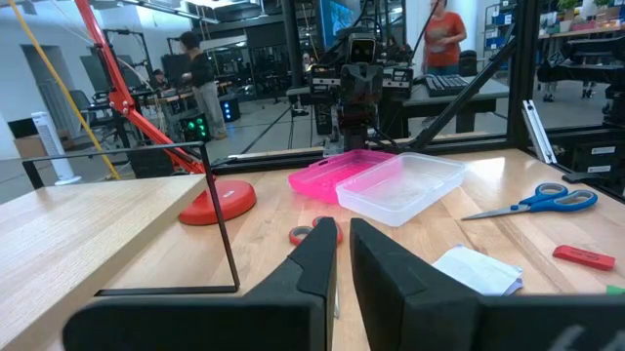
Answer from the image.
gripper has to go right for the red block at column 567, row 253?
Yes.
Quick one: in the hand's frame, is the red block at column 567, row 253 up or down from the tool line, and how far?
0.140 metres down.
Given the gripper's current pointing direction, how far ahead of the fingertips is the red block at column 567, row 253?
About 0.201 metres.
